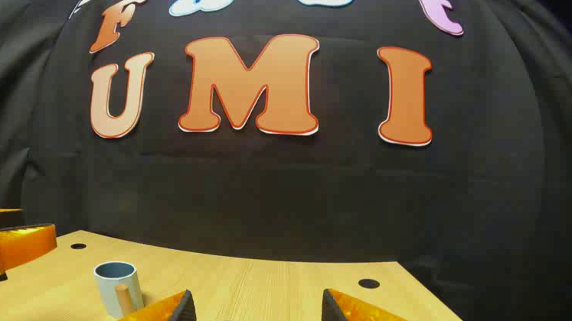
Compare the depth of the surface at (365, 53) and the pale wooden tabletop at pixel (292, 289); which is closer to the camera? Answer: The pale wooden tabletop at pixel (292, 289) is closer.
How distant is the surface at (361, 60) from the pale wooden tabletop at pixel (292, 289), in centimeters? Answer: Roughly 64 centimeters in a straight line.
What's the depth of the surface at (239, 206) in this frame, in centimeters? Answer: That's 61 centimeters.
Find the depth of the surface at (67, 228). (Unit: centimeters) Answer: Somewhere near 59 centimeters.
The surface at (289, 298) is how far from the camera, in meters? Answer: 0.42 meters, roughly.
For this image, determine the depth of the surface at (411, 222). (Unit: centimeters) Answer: Close to 58 centimeters.
